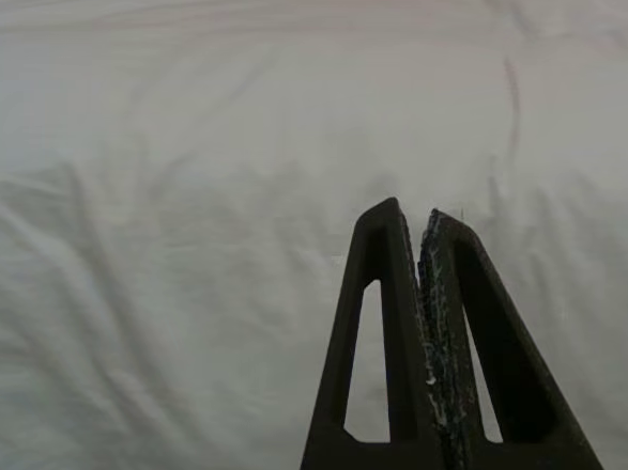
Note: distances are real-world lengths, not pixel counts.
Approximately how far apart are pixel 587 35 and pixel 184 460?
20.01 inches

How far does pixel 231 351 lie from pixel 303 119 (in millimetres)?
183

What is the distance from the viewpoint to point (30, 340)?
52.8 centimetres

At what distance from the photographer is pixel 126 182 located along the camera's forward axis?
0.517 meters

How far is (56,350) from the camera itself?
0.529 m

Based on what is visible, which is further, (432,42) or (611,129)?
(432,42)

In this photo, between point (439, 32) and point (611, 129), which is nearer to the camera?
point (611, 129)

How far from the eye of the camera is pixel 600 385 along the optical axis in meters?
0.487

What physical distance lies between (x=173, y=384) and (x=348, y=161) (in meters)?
0.208

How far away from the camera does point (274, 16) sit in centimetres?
71.9

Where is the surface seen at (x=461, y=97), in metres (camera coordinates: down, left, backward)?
(-0.107, -0.116, -0.540)

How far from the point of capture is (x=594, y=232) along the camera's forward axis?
1.550 feet

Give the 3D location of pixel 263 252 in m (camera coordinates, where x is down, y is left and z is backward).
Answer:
(0.013, 0.036, -0.506)

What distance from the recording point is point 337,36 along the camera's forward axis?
637 mm

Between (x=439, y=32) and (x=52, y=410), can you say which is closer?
(x=52, y=410)

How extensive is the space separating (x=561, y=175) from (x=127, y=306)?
327 mm

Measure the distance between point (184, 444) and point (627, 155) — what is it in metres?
0.388

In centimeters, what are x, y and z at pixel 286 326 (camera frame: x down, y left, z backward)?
(6.7, 2.0, -50.3)

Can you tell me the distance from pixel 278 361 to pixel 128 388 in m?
0.117

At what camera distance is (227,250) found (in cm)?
50.8

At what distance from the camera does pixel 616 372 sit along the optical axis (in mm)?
482
